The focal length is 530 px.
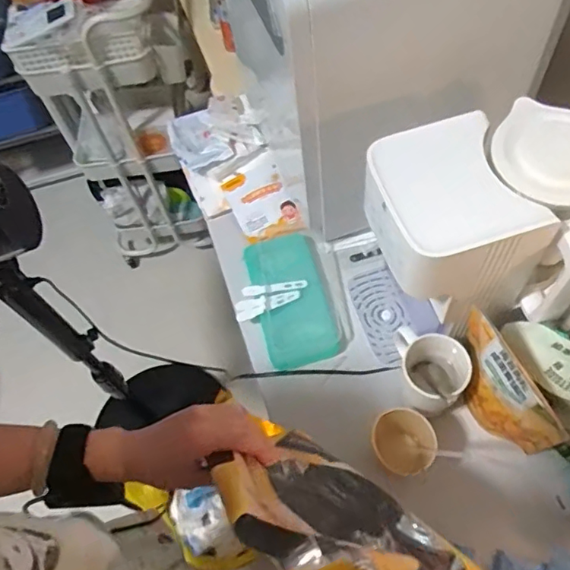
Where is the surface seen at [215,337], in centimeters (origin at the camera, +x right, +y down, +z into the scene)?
(-24.7, 18.7, 189.7)

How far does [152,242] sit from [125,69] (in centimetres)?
61.1

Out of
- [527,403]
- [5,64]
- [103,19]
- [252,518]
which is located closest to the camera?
[252,518]

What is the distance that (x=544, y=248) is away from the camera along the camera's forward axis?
0.525 meters

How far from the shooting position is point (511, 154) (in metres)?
0.546

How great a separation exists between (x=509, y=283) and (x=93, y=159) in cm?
106.2

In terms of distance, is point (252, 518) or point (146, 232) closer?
point (252, 518)

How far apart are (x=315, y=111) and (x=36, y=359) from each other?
43.95 inches

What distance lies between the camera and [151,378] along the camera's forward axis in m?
1.447

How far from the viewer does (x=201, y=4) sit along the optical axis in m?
1.164

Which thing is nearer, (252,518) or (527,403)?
(252,518)

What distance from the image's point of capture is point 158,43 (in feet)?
3.547

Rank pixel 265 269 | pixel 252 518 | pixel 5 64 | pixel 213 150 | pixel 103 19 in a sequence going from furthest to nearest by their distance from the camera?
pixel 5 64 > pixel 103 19 > pixel 213 150 > pixel 265 269 > pixel 252 518

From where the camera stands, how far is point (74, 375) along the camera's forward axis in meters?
1.445

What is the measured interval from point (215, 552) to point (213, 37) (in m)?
1.037

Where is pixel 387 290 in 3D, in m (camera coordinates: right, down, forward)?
(0.151, 0.008, 0.775)

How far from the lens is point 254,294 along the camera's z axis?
772 millimetres

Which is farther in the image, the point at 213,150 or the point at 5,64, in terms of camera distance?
the point at 5,64

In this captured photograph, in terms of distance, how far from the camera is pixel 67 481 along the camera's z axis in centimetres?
50.5

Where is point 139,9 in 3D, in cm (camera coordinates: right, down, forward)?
(-27.7, -52.5, 100.0)

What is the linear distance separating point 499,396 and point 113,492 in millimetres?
419

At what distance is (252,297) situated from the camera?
2.525 feet

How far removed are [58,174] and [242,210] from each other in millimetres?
1113
